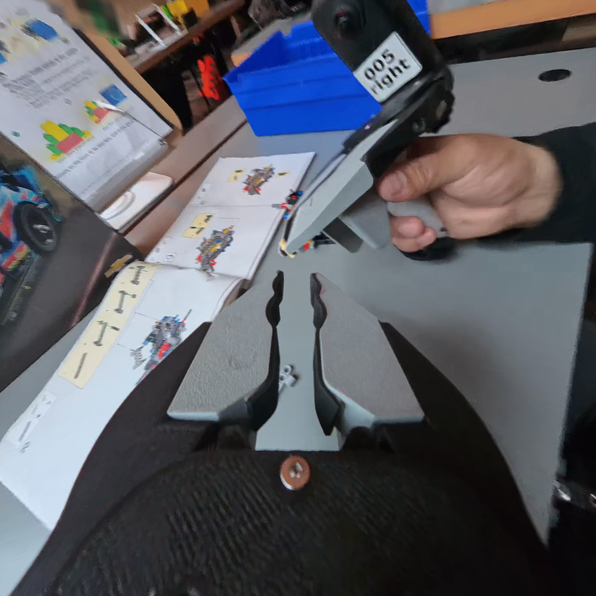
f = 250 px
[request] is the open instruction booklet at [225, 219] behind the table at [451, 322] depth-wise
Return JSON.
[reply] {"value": true}
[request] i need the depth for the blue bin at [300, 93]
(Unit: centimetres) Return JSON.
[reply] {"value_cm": 40.0}
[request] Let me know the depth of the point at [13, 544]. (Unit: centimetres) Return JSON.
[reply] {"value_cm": 21.0}
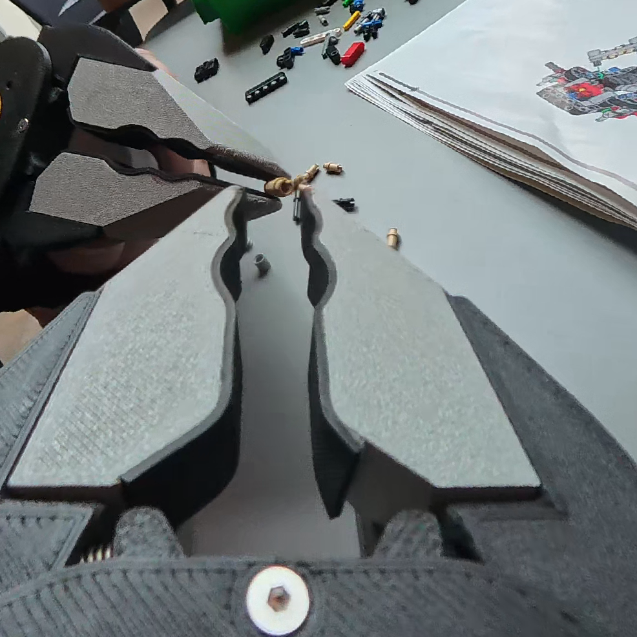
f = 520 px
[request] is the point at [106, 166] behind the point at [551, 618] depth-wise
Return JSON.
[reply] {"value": true}
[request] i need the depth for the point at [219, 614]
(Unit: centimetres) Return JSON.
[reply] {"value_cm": 5.3}
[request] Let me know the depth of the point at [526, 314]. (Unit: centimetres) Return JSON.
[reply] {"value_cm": 21.3}
